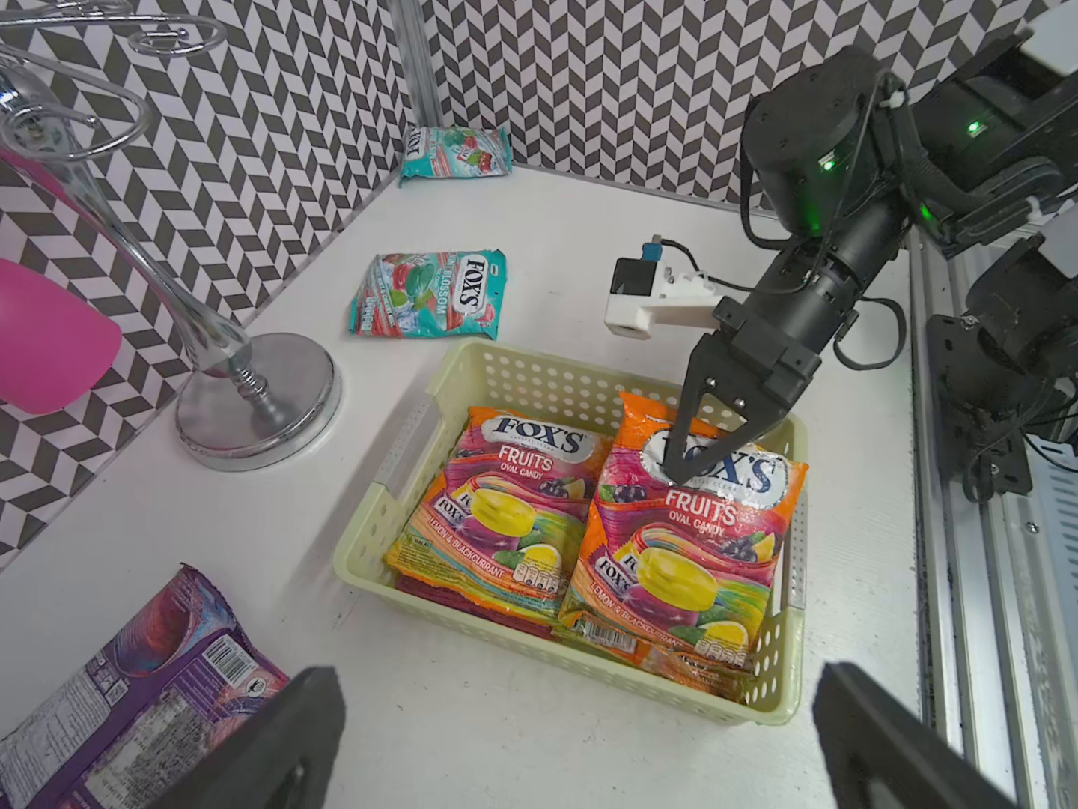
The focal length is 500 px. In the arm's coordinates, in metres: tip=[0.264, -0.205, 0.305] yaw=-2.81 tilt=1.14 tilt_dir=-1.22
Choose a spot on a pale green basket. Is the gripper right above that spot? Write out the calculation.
Pale green basket: at (503, 376)
Spot straight below the gripper: (573, 776)
Gap right in the picture: about -0.052 m
Gap up in the picture: about 0.267 m
Picture right, in the arm's axes = (cos(yaw), sin(yaw)) = (cos(-2.81), sin(-2.81)) = (-0.946, -0.326)
Picture up, in the arm's axes = (-sin(yaw), cos(yaw)) = (0.326, -0.946)
Move = gap right * picture right + gap up * picture up = -0.052 * (-0.946, -0.326) + 0.267 * (0.326, -0.946) = (0.136, -0.236) m
Goal = tip + move = (0.264, -0.205) + (0.136, -0.236) = (0.400, -0.441) m
Distance to move = sqrt(0.136^2 + (-0.236)^2) = 0.272 m
Lined up (within 0.02 m)? 0.272 >= 0.02, so no
